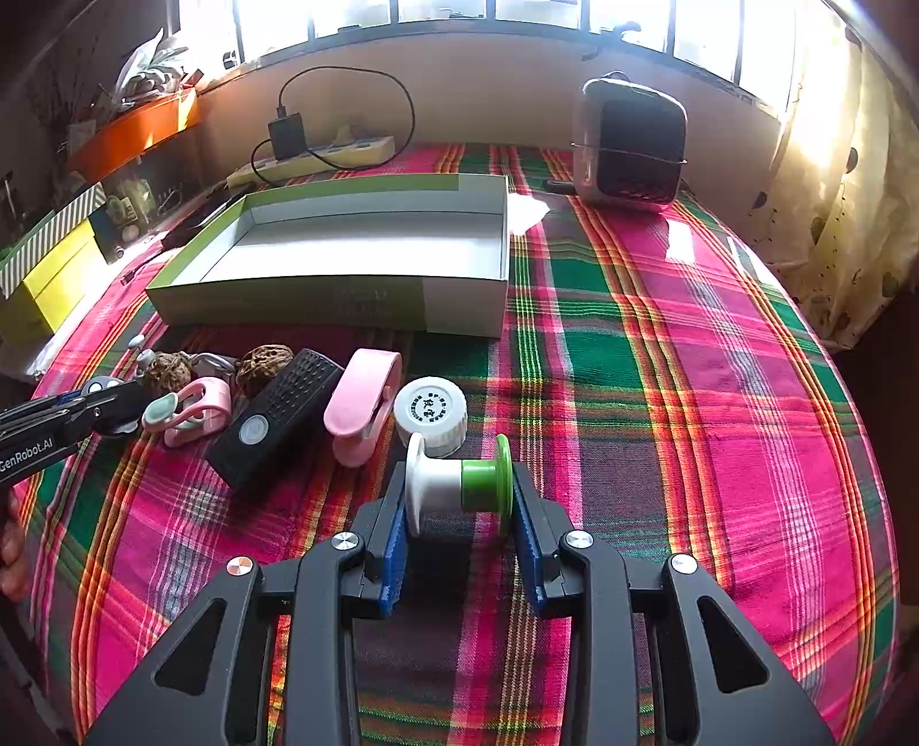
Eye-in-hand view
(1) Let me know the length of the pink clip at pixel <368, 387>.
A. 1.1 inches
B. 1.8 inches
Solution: B. 1.8 inches
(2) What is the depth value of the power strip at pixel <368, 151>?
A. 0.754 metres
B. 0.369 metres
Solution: B. 0.369 metres
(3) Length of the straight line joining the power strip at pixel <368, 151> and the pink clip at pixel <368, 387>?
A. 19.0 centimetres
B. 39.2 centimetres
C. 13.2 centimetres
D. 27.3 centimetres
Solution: B. 39.2 centimetres
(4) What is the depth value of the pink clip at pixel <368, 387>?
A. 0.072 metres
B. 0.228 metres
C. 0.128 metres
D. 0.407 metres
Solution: C. 0.128 metres
